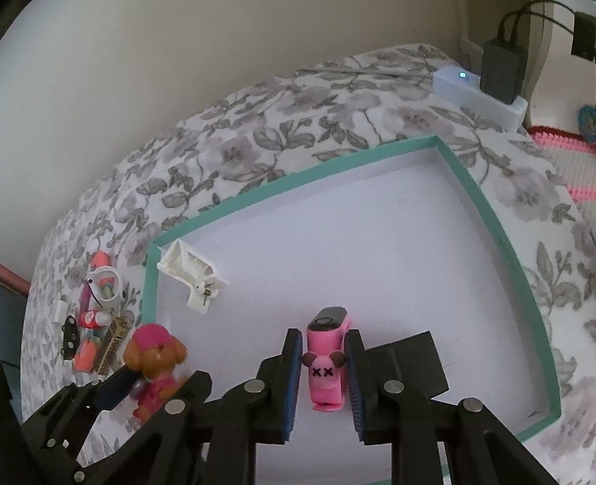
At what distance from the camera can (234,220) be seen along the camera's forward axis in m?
0.239

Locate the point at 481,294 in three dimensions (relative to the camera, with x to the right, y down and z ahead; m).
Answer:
(0.123, 0.033, 0.143)

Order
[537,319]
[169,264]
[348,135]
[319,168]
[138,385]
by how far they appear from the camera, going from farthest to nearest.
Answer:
[348,135]
[319,168]
[169,264]
[138,385]
[537,319]

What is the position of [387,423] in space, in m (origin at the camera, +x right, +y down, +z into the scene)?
(0.025, 0.052, 0.059)

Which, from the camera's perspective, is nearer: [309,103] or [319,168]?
[319,168]

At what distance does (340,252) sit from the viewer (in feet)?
0.637

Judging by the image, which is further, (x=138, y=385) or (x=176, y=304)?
(x=176, y=304)

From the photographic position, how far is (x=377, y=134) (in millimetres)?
245

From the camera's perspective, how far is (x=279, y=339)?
179 millimetres

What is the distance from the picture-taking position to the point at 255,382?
0.077 metres

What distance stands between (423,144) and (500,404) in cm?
20.5

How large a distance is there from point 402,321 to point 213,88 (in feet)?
1.628

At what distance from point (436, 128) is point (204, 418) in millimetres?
291

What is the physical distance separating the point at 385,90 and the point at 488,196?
0.192 metres

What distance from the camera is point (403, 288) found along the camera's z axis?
0.166 m

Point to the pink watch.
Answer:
(327, 351)

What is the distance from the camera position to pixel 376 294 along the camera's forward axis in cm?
17.0

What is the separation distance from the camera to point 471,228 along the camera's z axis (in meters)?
0.166
